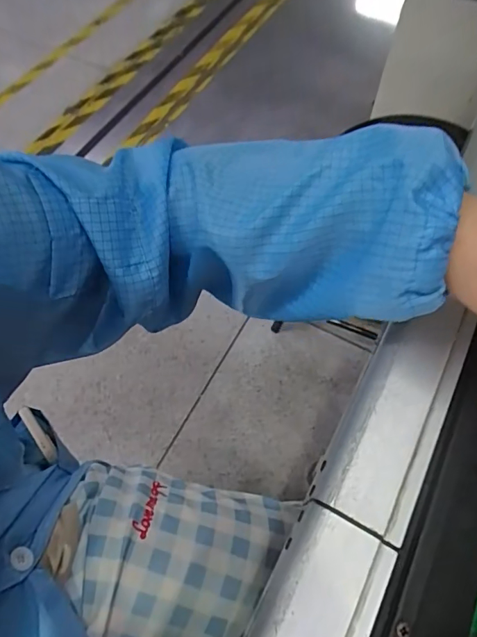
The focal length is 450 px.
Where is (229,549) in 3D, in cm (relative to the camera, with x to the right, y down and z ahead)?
(-0.9, 22.7, 45.3)

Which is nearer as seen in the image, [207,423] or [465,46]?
[465,46]

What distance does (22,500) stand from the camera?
0.429m

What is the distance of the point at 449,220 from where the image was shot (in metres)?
0.207

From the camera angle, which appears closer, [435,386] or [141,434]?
[435,386]

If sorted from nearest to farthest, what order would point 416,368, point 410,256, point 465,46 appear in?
point 410,256 < point 416,368 < point 465,46

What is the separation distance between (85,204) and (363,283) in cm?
16.2

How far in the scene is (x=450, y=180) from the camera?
20.8cm

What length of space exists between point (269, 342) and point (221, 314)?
14.0cm

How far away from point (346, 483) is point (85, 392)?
91.0cm

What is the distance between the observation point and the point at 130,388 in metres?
1.059

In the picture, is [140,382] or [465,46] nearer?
[465,46]

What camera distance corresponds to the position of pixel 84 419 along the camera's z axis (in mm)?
1029

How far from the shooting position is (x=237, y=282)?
11.25 inches

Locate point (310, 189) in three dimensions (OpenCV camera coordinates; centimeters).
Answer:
(4.0, -7.0, 24.3)

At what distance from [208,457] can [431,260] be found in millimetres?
862

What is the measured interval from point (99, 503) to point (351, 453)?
310mm

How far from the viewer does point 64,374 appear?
42.06 inches

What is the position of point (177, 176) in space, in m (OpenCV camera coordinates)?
(-0.038, -0.089, 0.279)

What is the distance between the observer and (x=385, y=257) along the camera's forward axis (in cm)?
21.5

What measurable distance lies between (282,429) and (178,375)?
275 mm

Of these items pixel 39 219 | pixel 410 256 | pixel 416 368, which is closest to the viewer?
pixel 410 256

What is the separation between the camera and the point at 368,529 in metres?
0.234
